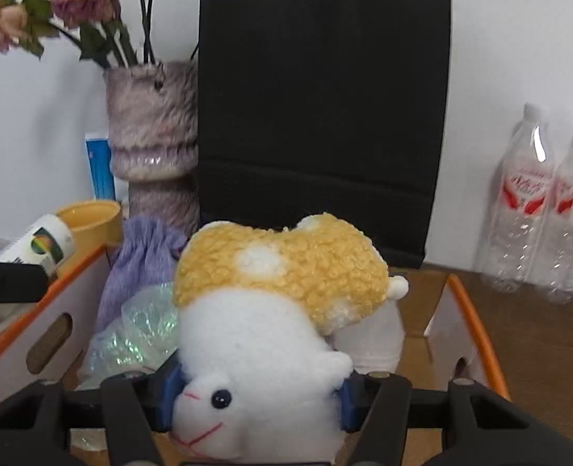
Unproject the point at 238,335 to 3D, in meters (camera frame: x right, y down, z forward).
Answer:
(-0.014, 0.031, 0.115)

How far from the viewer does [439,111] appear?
305 millimetres

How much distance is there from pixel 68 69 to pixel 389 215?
0.605 metres

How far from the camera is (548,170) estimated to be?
361 millimetres

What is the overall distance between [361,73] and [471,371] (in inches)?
10.14

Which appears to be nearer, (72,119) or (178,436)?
(178,436)

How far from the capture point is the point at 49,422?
0.061 metres

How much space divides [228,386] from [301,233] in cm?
7.4

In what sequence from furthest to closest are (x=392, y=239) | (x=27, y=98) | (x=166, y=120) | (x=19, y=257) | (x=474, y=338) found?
1. (x=27, y=98)
2. (x=166, y=120)
3. (x=392, y=239)
4. (x=474, y=338)
5. (x=19, y=257)

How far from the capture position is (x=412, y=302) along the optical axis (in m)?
0.333

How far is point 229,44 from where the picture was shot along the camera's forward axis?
0.359m

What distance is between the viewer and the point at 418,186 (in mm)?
339

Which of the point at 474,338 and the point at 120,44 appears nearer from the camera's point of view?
the point at 474,338

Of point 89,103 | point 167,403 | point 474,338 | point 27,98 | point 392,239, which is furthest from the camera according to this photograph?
point 27,98

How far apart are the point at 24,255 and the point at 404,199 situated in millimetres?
306

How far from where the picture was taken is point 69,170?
0.671m

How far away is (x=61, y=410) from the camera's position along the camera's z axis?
0.232 feet

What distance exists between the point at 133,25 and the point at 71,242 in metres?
0.454

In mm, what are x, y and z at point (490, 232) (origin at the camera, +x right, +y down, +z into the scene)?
(250, -5, 432)

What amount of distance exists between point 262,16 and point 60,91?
0.482 meters

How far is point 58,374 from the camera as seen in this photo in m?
0.267

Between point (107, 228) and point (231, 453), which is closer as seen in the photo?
point (231, 453)

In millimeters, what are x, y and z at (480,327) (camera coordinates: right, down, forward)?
(139, 64, 247)
